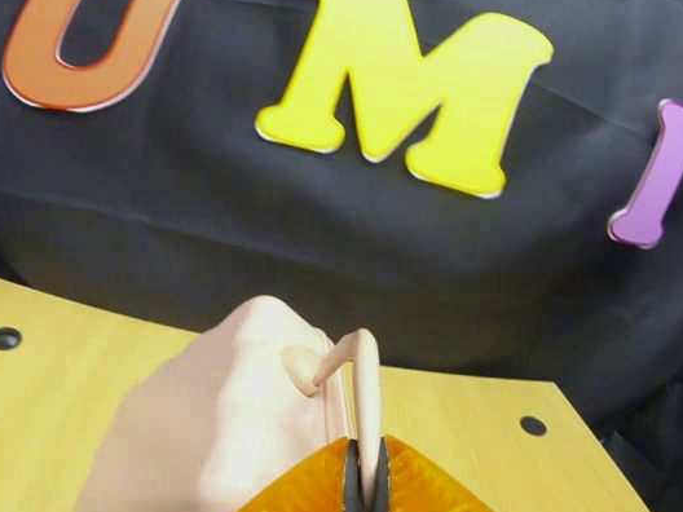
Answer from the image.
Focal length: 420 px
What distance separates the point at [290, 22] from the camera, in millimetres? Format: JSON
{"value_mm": 427}
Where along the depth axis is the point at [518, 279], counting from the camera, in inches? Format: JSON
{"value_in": 22.7}
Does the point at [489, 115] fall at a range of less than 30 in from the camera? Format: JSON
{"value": true}
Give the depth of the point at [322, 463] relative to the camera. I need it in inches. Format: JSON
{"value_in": 4.6}
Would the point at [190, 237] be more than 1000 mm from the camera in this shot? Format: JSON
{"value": false}
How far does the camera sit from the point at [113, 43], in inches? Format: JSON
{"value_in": 16.5}
